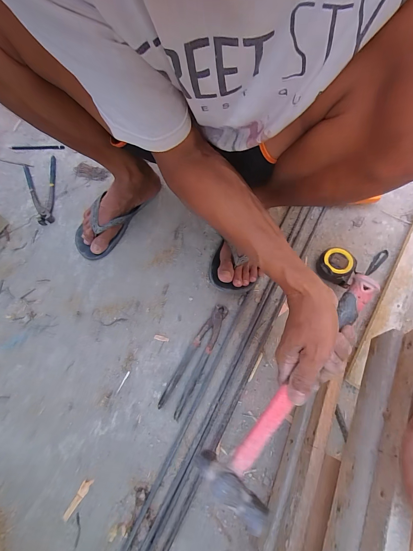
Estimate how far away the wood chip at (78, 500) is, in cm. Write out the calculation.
Endpoints: (90, 479), (65, 522)
True size ≈ 8.1 cm
Apparent size = √((90 - 65)² + (522 - 479)²) = 50 px
Focal length ≈ 270 px
Depth = focal length · true size / apparent size = 270 · 8.1 / 50 = 43.7 cm
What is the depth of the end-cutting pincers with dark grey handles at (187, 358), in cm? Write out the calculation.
Endpoints: (227, 308), (159, 409)
True size ≈ 23.7 cm
Apparent size = √((227 - 159)² + (409 - 308)²) = 122 px
Depth = focal length · true size / apparent size = 270 · 23.7 / 122 = 52.5 cm
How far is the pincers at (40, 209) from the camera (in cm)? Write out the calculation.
Endpoints: (25, 164), (42, 225)
True size ≈ 16.7 cm
Apparent size = √((42 - 25)² + (225 - 164)²) = 63 px
Depth = focal length · true size / apparent size = 270 · 16.7 / 63 = 71.6 cm
